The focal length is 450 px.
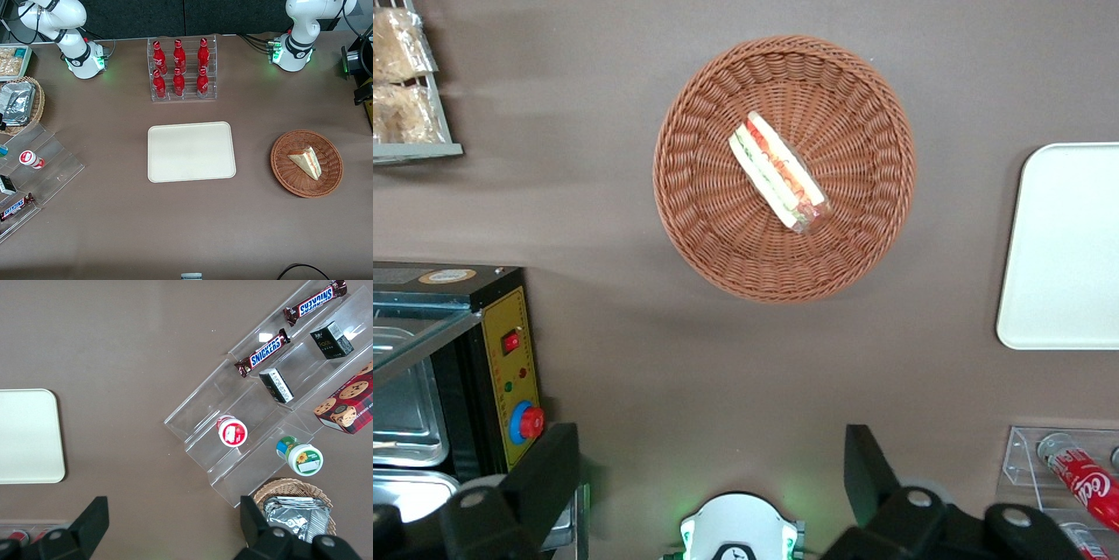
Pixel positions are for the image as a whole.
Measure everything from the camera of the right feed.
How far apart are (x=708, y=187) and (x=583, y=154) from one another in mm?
164

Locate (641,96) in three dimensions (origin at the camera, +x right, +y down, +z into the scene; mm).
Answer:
(-131, -228, 542)

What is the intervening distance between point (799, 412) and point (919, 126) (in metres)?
0.417

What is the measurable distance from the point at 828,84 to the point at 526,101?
1.192ft

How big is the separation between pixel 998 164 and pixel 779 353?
1.204ft

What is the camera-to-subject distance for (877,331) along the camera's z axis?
61.9 cm

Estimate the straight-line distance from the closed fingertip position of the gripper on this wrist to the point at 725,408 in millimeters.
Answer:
522

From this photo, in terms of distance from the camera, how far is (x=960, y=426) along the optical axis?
0.658 meters

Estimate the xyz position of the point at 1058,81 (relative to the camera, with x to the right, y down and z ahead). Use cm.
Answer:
(35.4, -23.4, 51.3)

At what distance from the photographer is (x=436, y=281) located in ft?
1.791

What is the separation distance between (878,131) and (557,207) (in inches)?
16.16

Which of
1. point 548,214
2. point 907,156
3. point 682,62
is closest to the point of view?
point 907,156

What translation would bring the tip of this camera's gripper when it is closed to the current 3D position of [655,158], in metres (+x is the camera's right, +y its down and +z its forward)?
(-0.093, -0.197, 0.346)

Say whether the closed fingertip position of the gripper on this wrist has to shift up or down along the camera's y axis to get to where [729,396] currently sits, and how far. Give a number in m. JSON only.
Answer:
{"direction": "down", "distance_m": 0.109}

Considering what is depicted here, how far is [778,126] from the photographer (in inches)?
20.85

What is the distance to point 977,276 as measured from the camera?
58.8cm

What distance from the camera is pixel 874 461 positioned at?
12.1cm

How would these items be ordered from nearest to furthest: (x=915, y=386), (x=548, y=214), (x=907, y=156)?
(x=907, y=156) < (x=548, y=214) < (x=915, y=386)

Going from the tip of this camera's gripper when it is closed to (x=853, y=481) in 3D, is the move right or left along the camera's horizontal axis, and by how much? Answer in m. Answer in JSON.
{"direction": "right", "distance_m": 0.043}

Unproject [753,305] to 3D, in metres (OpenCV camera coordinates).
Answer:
(0.006, 0.026, 0.617)

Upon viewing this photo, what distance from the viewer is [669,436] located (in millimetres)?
689

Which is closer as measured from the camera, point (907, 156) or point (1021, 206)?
point (907, 156)

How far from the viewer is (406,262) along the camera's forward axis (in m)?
0.617

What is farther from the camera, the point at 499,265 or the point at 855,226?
the point at 499,265

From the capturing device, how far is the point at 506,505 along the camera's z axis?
10.6 cm

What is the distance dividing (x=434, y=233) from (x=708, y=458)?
1.653 feet

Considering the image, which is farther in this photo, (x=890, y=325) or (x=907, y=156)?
(x=890, y=325)
